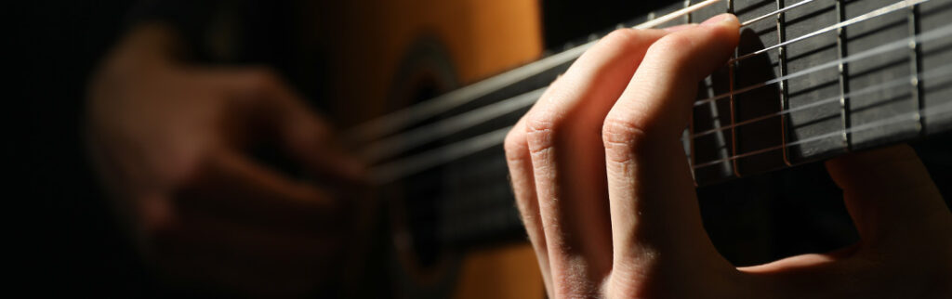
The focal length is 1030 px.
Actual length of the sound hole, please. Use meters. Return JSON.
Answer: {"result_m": 0.095}
